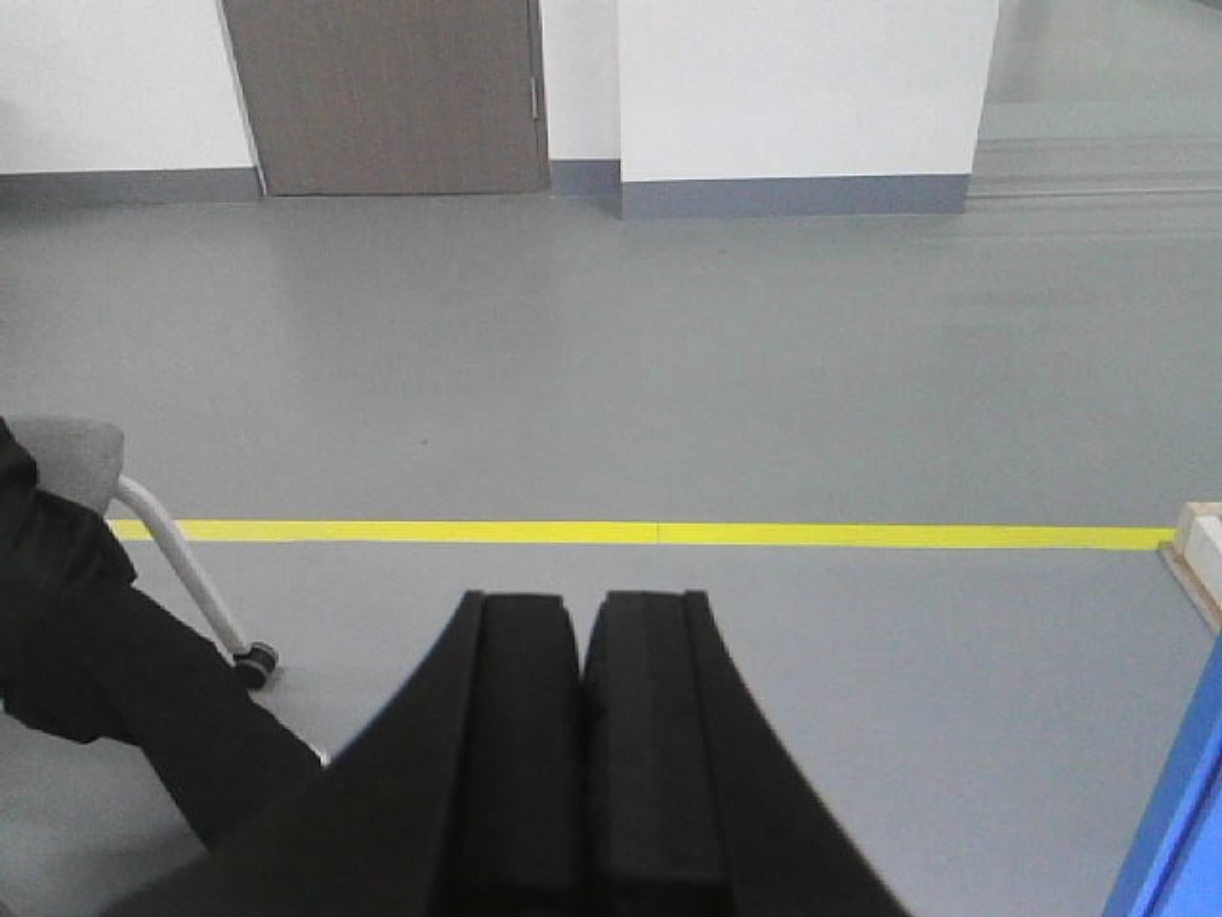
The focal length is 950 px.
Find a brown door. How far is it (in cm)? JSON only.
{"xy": [384, 98], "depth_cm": 287.9}
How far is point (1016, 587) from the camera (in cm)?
138.8
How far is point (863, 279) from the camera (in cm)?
231.3
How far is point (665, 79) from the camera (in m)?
2.542
